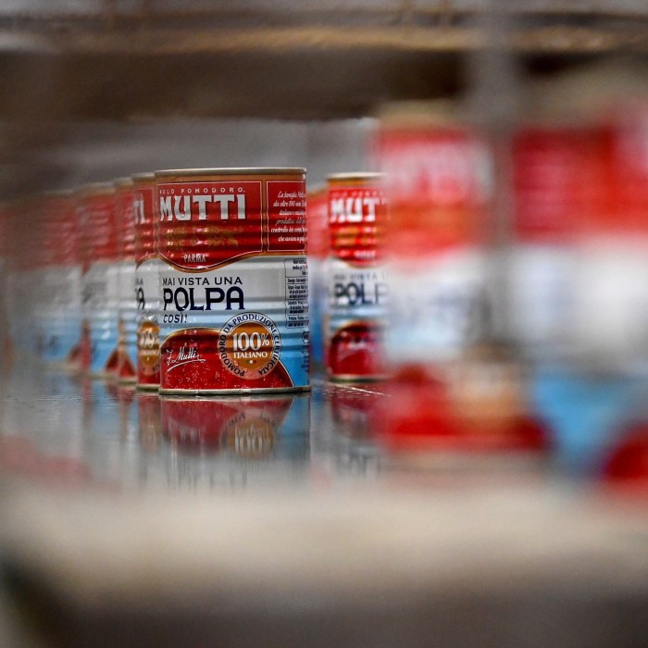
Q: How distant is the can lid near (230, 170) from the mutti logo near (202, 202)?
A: 2.0 cm
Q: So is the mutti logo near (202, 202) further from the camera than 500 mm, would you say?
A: yep
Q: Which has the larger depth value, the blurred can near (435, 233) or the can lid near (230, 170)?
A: the can lid
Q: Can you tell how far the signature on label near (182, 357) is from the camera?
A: 106.1 cm
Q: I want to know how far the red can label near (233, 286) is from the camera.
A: 105.1 cm
